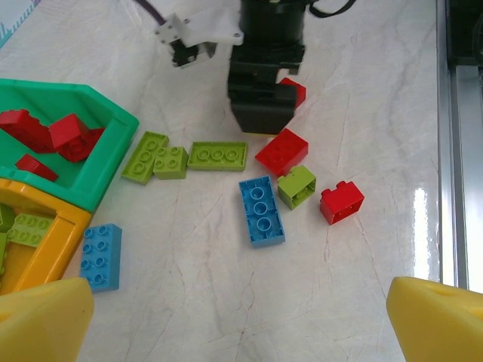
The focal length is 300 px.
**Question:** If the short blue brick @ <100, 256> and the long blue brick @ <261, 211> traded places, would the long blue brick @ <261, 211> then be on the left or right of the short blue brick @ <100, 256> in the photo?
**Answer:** left

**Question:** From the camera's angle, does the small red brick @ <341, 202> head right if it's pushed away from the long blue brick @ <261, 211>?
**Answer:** yes

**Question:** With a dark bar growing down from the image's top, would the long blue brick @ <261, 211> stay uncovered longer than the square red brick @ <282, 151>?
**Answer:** yes

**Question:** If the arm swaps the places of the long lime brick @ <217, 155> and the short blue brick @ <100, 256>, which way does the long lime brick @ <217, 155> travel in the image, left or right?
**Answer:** left

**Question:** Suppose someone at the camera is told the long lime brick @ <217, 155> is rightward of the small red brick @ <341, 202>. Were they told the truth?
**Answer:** no

